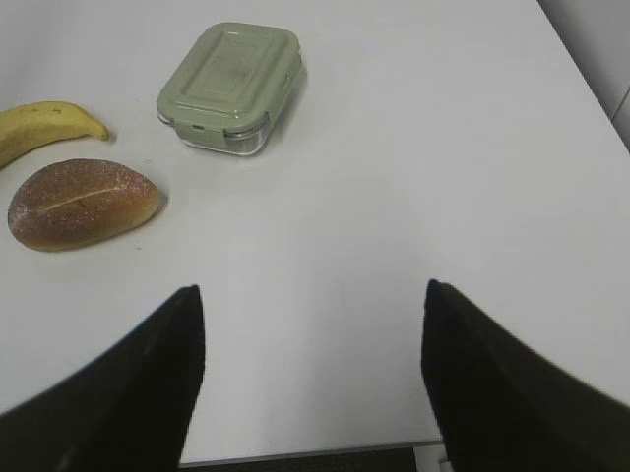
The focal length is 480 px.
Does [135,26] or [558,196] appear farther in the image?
[135,26]

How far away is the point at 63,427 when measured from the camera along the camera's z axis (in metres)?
0.07

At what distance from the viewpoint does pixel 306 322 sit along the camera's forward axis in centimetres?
35.9

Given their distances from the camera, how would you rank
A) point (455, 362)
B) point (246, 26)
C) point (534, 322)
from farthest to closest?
point (246, 26) → point (534, 322) → point (455, 362)

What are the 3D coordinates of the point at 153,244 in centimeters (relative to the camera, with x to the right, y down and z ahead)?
(-13.6, 2.2, 40.2)

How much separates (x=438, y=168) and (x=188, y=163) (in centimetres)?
23.1

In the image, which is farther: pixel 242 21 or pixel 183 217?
pixel 242 21

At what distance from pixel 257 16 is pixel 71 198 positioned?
334 mm

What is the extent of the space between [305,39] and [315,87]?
0.08 meters

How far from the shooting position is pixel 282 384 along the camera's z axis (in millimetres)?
333

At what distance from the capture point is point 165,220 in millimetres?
415

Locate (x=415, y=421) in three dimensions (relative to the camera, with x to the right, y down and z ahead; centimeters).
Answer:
(6.4, 13.3, 31.7)

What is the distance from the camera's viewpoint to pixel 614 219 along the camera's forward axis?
1.313 ft

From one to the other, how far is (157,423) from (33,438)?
0.094ft

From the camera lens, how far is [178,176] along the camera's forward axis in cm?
44.3

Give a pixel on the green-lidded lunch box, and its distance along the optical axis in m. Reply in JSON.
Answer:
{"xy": [231, 85], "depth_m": 0.425}

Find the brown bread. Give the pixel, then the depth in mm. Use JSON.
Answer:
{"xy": [84, 204], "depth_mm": 370}

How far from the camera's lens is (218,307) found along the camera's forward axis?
14.47 inches

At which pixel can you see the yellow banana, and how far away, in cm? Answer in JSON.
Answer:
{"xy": [45, 126], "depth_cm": 45.1}

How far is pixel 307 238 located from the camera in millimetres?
400
